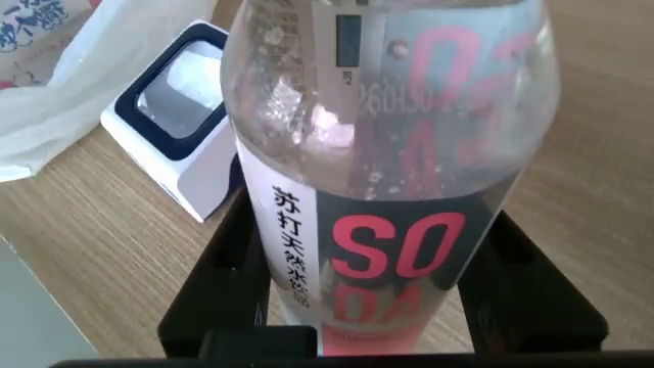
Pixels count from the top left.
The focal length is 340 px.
### Give me the range from the camera to pixel <614, 204>. (in cm)
Roughly 20.0 centimetres.

### Length of the straight line joining pixel <267, 342> and pixel <155, 111>? (in cm)
Roughly 20.4 centimetres.

### please estimate depth for pixel <150, 147>
(in cm)
Roughly 20.7 centimetres.

### What's the distance to pixel <447, 342> from the camera position? (in cm)
Roughly 18.0 centimetres.

### Is pixel <100, 316> less than 9 centimetres from the camera? Answer yes or no.
No.

### Please determine how far apart pixel <150, 147> and pixel <614, 204> are. (in cm)
Roughly 28.7 centimetres.

### Pixel <576, 255> further away than pixel <267, 342>? Answer yes or no.
Yes.

### How far are pixel <447, 342> and pixel <100, 316> from each other? (in cm)
Roughly 21.6 centimetres.

